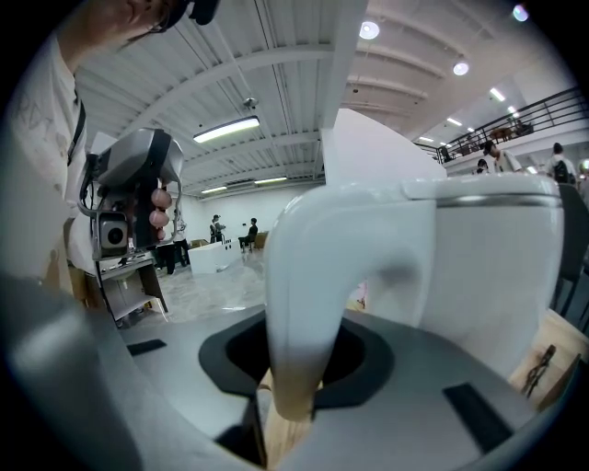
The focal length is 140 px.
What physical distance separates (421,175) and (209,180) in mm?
6833

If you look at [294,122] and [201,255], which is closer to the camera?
[294,122]

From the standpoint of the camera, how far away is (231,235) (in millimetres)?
5239

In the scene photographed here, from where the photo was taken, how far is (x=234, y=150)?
2815 mm

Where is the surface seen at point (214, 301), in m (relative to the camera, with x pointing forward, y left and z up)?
(1.816, 1.249, -0.997)

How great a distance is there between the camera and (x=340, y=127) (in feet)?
8.103

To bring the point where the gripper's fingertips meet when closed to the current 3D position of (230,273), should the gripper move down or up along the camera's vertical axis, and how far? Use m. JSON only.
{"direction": "down", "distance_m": 0.827}

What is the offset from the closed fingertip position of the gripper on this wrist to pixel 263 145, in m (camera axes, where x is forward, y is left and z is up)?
(2.648, 0.745, 2.068)

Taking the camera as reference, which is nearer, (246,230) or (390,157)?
(390,157)

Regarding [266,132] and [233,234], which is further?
[233,234]

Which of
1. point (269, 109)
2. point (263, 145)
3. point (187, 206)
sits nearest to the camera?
point (269, 109)

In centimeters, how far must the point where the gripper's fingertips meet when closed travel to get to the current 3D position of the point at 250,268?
345.0

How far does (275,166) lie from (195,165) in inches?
96.59

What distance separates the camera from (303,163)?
427.0 cm

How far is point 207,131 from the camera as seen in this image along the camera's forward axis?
1.697 metres

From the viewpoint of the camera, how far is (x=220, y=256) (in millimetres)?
3313

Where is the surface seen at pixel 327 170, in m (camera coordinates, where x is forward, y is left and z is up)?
(2.426, -0.557, 1.215)

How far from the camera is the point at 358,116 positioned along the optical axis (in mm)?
2542

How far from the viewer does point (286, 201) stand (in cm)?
511.9

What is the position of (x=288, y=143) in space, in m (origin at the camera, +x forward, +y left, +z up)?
(2.740, 0.193, 2.025)

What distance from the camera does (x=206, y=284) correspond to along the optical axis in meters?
2.401

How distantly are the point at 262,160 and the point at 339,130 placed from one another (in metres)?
2.347

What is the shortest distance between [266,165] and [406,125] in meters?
7.300

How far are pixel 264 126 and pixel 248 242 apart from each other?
414.9 centimetres

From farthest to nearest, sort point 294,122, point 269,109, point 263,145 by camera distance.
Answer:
point 263,145 → point 294,122 → point 269,109

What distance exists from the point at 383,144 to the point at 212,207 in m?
6.102

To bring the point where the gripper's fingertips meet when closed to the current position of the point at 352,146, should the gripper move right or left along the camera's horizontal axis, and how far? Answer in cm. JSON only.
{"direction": "right", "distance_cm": 117.7}
